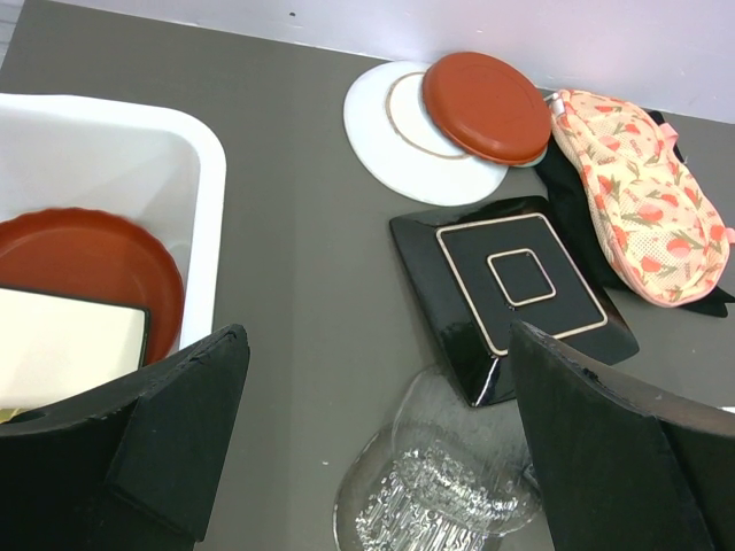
If the goal is to get the white plastic bin @ 207,172 nearer the photo's vertical midline, should I tap its right or left side? Answer: left
Which border of the frame, right or left, lies furthest from the red fluted plate @ 92,258? Answer: right
To turn away from the cream square plate @ 63,344, should the wrist camera pan left or right? Answer: right
